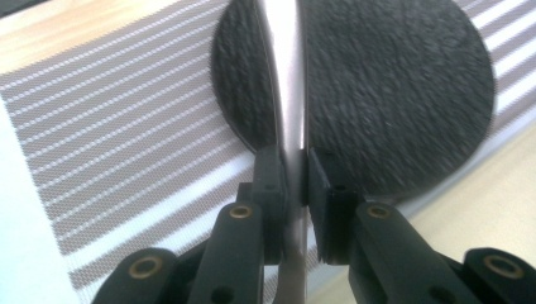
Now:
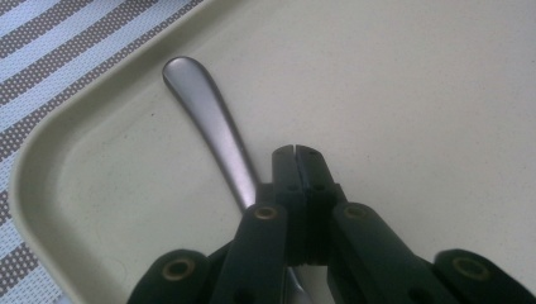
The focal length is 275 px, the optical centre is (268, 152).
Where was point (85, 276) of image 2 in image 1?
out of view
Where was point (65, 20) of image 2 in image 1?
hidden
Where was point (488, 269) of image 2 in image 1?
on the gripper
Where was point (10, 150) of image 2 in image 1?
out of view
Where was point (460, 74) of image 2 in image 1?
out of view
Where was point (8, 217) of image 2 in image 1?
out of view
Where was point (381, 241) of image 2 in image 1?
on the gripper
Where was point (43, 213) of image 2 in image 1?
out of view
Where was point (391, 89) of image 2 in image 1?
out of view
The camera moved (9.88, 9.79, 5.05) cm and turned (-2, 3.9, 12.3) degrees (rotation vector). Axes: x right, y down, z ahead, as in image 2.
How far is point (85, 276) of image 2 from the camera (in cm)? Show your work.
Match in image 1: out of view, so can't triangulate
Depth by eye ≈ 9.5 cm
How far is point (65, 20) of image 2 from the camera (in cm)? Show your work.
Match in image 1: hidden, so can't triangulate
Depth by eye ≈ 13.4 cm
